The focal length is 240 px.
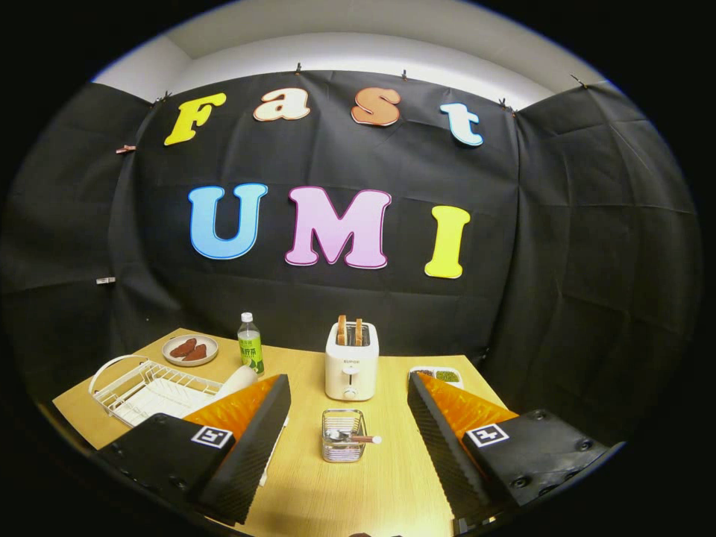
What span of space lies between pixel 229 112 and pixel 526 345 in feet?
5.620

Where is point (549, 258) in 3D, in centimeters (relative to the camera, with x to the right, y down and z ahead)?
(77.5, -5.8, 76.7)

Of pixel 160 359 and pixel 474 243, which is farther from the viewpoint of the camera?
pixel 474 243

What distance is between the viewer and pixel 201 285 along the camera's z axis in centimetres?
79.6

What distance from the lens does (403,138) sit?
0.810m

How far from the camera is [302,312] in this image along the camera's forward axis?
2.736ft

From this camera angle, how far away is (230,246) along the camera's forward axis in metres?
0.786

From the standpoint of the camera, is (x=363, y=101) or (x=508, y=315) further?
(x=508, y=315)

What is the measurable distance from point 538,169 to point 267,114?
3.899 ft

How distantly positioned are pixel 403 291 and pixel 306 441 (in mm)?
643

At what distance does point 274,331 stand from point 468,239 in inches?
32.76

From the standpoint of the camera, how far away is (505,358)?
35.18 inches

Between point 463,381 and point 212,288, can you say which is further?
point 212,288

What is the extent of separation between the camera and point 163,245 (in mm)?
764

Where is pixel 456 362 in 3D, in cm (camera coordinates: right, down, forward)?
(34.5, 36.8, 74.1)

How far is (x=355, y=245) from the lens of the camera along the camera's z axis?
0.820 metres

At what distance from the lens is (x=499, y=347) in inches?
36.96

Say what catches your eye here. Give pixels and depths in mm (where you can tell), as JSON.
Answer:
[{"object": "small clear basket", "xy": [342, 434]}, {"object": "bottle", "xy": [250, 344], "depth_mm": 554}, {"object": "white tray", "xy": [438, 374]}, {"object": "plate", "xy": [237, 380]}, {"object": "small dish", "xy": [190, 350], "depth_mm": 606}, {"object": "white wire rack", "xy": [146, 388]}]
